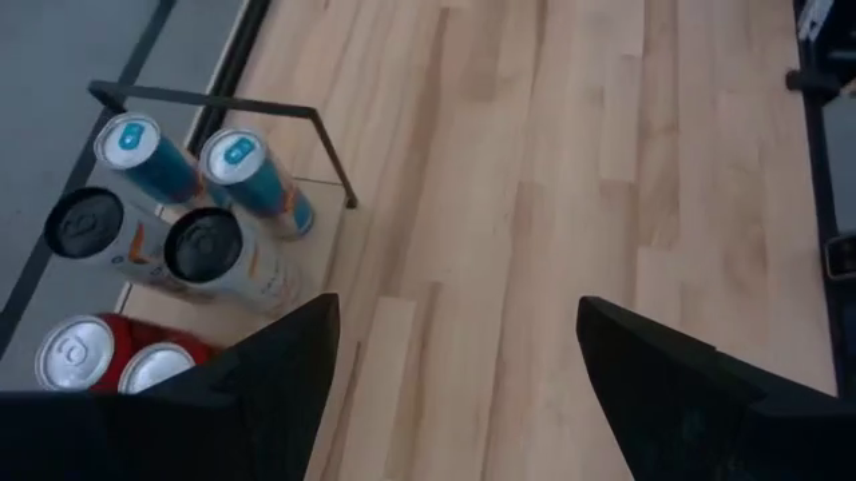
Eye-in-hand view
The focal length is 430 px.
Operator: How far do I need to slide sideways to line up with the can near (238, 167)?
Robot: left by 16 cm
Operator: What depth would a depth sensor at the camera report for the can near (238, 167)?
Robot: 33 cm
